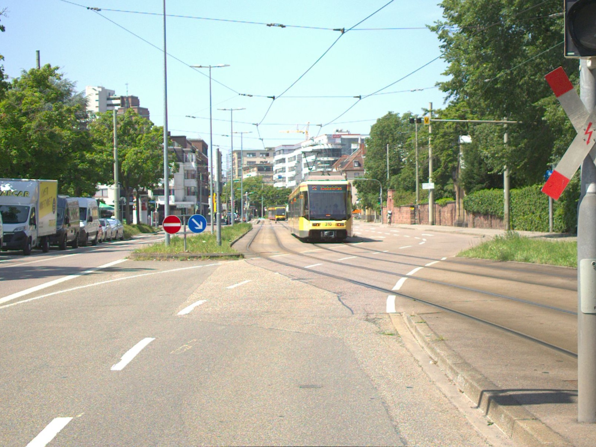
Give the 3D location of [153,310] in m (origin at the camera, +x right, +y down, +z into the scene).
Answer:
(-2.15, 1.29, 19.00)

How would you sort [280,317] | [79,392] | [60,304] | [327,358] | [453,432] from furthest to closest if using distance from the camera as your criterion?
1. [60,304]
2. [280,317]
3. [327,358]
4. [79,392]
5. [453,432]

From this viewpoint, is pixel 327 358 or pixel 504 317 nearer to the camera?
pixel 327 358

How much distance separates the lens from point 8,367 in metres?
12.4

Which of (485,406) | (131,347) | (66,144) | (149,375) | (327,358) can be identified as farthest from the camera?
(66,144)

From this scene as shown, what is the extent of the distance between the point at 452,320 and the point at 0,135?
149ft

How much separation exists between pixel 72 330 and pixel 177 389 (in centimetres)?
557

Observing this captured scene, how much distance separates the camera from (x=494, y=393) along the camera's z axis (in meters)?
9.50

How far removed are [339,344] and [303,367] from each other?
7.94 ft

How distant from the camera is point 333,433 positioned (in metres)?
8.46

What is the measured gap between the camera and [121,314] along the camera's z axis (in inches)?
717

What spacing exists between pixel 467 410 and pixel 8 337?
7.43 meters

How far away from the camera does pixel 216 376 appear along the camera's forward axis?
453 inches

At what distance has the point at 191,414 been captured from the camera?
30.7 ft

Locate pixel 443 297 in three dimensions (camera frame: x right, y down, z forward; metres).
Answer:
(2.32, 1.18, 20.45)

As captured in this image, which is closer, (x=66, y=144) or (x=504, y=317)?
(x=504, y=317)

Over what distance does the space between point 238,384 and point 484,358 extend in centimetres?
242

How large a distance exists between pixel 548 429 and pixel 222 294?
46.8ft

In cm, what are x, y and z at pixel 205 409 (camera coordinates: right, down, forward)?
(-69, 139, 957)

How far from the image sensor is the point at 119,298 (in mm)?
21476

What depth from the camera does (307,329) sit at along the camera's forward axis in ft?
51.6

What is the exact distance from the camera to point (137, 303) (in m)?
20.6

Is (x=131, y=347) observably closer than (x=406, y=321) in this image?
Yes
